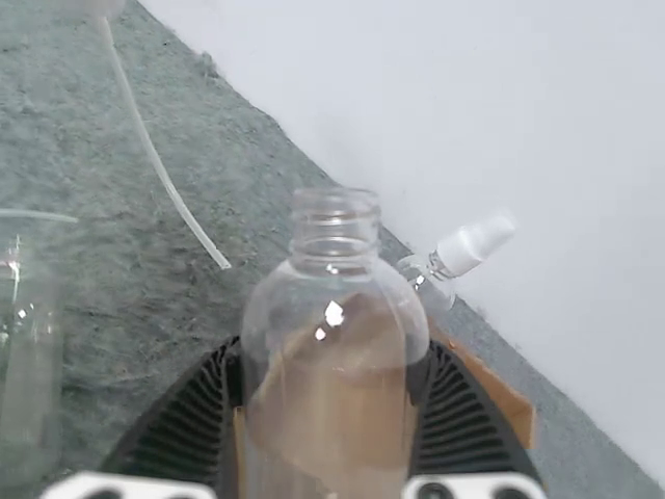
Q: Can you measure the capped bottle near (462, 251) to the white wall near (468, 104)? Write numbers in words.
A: Eight inches.
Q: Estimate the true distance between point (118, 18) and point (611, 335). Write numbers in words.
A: Twenty-three inches.
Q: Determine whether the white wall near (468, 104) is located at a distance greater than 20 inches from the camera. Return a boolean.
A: False
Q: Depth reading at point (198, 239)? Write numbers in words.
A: Thirteen inches.
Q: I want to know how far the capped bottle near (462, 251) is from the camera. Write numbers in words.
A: Ten inches.
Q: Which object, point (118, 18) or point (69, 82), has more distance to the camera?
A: Point (118, 18).
